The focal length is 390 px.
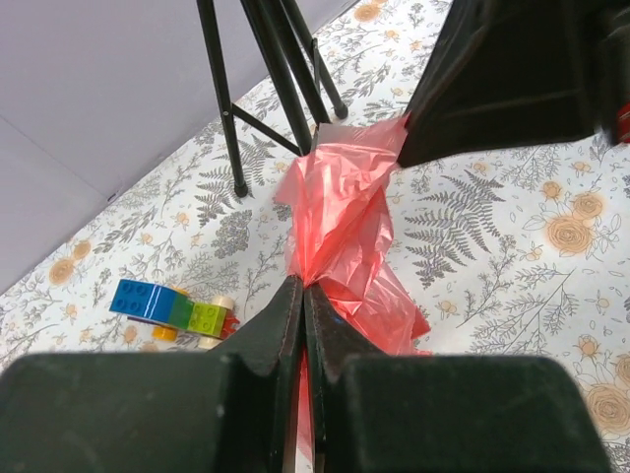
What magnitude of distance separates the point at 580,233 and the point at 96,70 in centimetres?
58.3

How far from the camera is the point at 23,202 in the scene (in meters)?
0.502

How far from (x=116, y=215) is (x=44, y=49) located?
229 millimetres

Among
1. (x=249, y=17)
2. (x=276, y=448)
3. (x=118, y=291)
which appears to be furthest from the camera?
(x=118, y=291)

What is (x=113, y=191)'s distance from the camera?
579mm

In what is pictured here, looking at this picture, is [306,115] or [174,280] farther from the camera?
[306,115]

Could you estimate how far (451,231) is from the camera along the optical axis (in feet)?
1.454

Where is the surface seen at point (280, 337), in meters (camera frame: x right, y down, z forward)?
(-0.006, 0.022, 0.087)

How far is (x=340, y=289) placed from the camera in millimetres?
153

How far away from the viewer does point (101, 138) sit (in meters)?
0.517

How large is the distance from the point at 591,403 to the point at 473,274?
154 millimetres

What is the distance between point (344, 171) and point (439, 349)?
305 mm

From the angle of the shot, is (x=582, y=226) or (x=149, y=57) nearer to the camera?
(x=582, y=226)

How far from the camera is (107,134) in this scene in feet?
1.699

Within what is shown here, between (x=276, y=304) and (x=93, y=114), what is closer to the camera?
(x=276, y=304)

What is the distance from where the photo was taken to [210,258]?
0.503 metres

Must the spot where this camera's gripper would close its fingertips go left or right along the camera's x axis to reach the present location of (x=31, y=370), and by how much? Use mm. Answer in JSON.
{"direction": "left", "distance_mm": 23}

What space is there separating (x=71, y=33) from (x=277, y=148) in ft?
0.885

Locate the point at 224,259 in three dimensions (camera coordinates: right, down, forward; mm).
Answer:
(-106, 25, 497)

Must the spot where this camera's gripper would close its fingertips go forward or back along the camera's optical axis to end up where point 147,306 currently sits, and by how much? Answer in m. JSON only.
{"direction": "forward", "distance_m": 0.203}

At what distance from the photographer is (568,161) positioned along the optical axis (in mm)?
444

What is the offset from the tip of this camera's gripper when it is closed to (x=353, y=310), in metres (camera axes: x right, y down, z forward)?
(0.020, 0.011, 0.007)

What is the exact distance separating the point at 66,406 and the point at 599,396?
45.0 cm

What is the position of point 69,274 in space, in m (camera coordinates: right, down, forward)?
(-0.339, 0.049, 0.546)

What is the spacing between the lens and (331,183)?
0.153 m

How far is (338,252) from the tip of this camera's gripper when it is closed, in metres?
0.019

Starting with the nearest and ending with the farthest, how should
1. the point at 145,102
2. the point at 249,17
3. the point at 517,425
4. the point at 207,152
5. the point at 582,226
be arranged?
the point at 517,425 → the point at 249,17 → the point at 582,226 → the point at 145,102 → the point at 207,152
